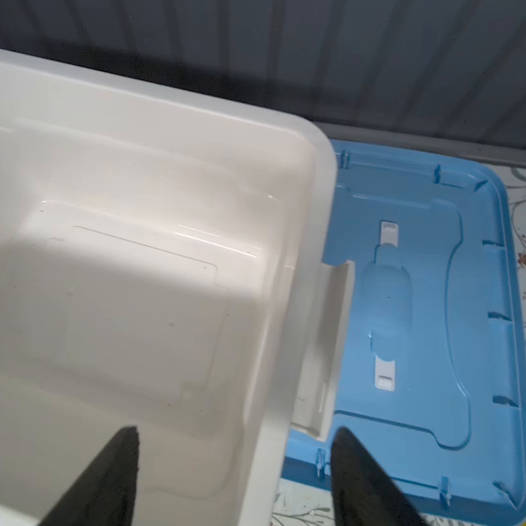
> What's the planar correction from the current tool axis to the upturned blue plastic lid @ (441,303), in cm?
Move 21.5cm right and 10.0cm down.
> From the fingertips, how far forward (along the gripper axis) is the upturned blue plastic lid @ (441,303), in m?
About 0.214m.
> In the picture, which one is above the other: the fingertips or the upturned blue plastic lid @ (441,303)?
The upturned blue plastic lid @ (441,303) appears above the fingertips in the picture.
